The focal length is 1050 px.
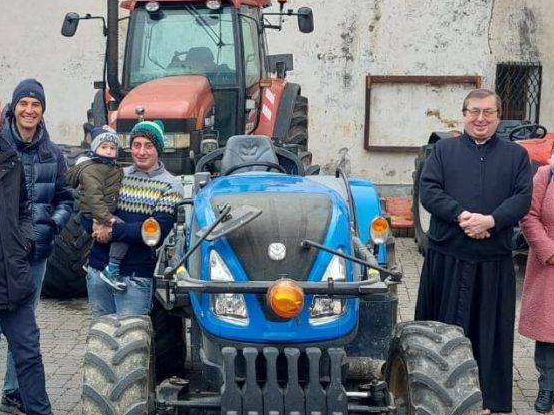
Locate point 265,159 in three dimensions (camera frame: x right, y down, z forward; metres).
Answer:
(-0.06, -0.25, 5.50)

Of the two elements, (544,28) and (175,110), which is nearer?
(175,110)

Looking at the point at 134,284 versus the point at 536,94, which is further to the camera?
the point at 536,94

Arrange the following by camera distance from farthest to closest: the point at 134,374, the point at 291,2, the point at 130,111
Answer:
1. the point at 291,2
2. the point at 130,111
3. the point at 134,374

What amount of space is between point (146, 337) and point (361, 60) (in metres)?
11.0

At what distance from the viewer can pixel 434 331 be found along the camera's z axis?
4.35 m

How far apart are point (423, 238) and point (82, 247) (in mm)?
3739

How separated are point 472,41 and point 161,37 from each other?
6.37m

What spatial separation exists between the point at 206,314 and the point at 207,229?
1.12ft

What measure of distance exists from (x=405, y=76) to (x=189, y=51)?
588cm

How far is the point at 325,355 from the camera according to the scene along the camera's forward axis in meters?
4.07

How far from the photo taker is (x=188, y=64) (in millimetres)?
9482

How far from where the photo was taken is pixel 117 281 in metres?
5.42

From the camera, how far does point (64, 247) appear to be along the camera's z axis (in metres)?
8.26

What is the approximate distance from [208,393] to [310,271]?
705 mm

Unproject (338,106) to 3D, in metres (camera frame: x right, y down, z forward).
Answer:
(0.85, -1.41, 14.95)

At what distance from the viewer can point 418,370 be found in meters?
4.13

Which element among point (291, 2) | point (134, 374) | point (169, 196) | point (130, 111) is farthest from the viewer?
point (291, 2)

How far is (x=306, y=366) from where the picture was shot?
13.2ft

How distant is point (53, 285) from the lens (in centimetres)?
845

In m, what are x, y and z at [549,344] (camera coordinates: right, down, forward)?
(1.47, 0.75, 5.99)

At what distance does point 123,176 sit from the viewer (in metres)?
5.60
